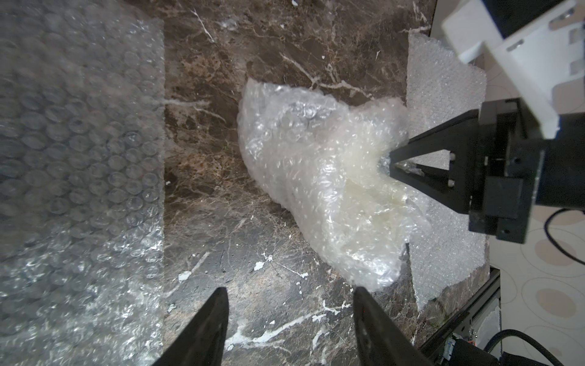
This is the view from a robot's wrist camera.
The plain cream bowl seen at <364, 181> is located 12 cm from the end effector's fingertips.
